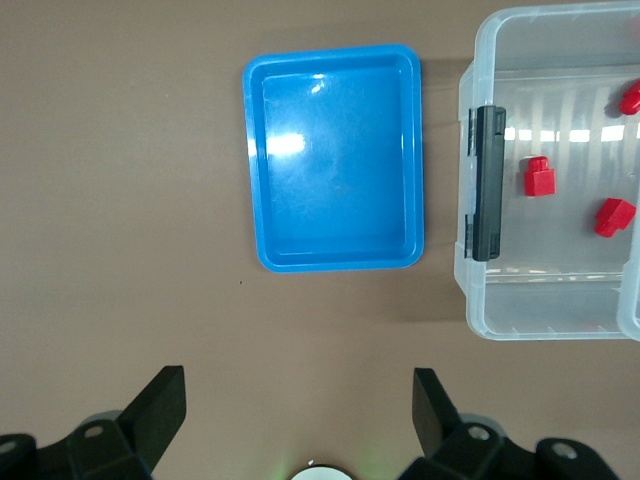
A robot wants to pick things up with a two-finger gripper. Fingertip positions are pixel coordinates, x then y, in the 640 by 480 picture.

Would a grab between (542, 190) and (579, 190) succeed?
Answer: No

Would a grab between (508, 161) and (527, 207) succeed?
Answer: No

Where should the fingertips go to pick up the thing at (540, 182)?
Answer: [[522, 199], [549, 156]]

